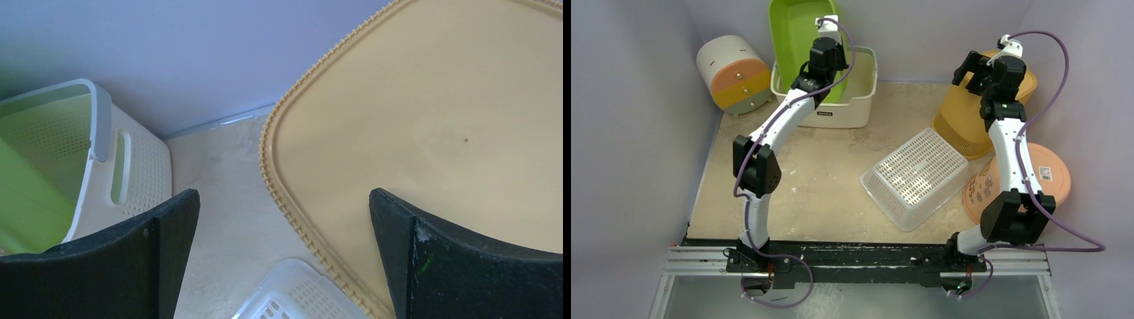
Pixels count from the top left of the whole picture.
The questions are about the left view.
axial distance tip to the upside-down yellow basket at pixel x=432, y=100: 2.2 in
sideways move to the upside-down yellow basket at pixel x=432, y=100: right by 3.5 in
